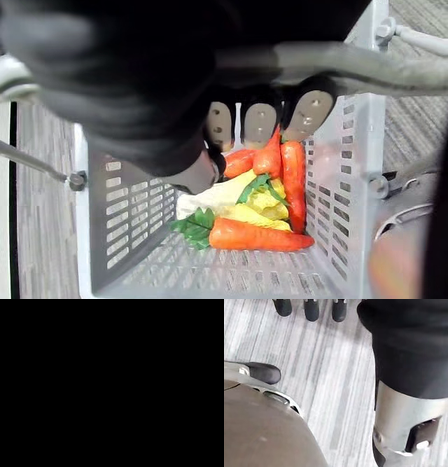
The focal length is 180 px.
> Does the spot at pixel 394,456 or the spot at pixel 353,330 sit farther from the camera?
the spot at pixel 353,330
> Does the spot at pixel 237,413 or the spot at pixel 376,378 sit farther from the camera?
the spot at pixel 237,413
> Does the spot at pixel 363,435 or the spot at pixel 238,412 sit farther from the camera?
the spot at pixel 363,435
